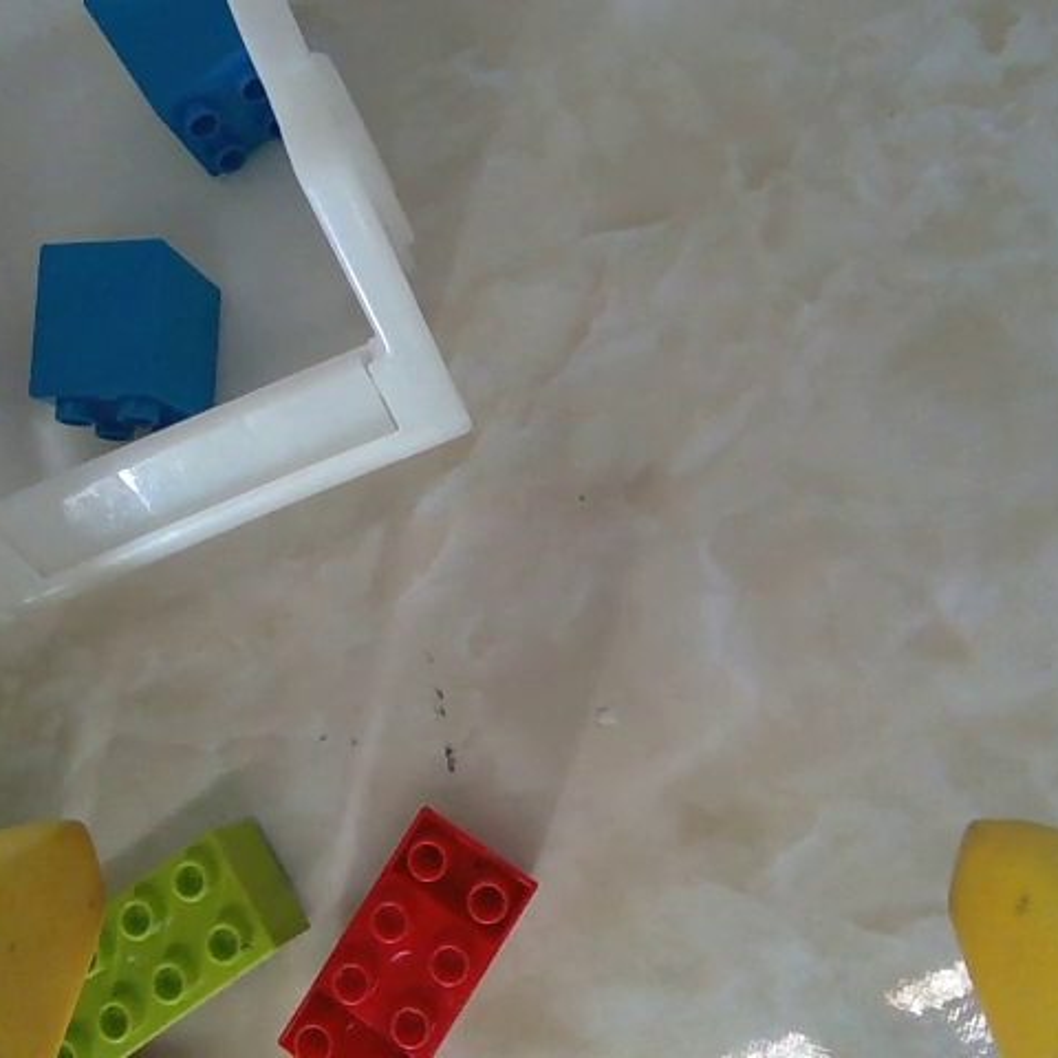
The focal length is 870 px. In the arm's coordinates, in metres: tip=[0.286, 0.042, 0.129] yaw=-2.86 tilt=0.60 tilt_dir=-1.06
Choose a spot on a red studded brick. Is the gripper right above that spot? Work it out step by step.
Red studded brick: at (406, 937)
Where the gripper would land: (602, 747)
Error right in the picture ≈ -0.044 m
Error up in the picture ≈ -0.040 m
Picture right, in the arm's axes = (cos(yaw), sin(yaw)) = (cos(-2.86), sin(-2.86)) = (-0.961, -0.278)
Picture up, in the arm's axes = (-sin(yaw), cos(yaw)) = (0.278, -0.961)
Move = error right · picture right + error up · picture up = -0.044 · (-0.961, -0.278) + (-0.040) · (0.278, -0.961) = (0.031, 0.051) m
Goal = tip + move = (0.286, 0.042) + (0.031, 0.051) = (0.317, 0.093) m
Distance to move = √(0.031² + 0.051²) = 0.060 m
Lined up (within 0.02 m)? 0.060 ≥ 0.02, so no
